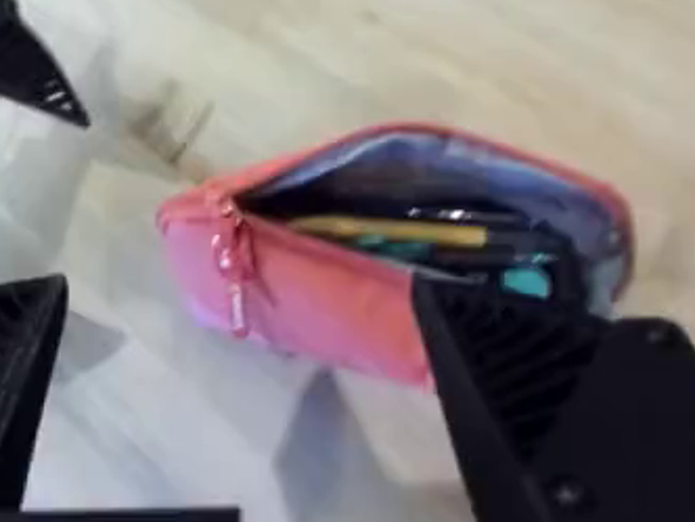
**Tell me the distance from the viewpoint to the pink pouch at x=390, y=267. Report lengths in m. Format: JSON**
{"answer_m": 0.346}

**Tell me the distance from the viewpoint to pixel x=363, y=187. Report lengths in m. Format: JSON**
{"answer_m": 0.381}

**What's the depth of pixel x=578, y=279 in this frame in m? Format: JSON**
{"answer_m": 0.372}

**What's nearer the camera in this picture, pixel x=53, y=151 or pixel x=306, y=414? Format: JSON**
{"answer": "pixel x=306, y=414"}

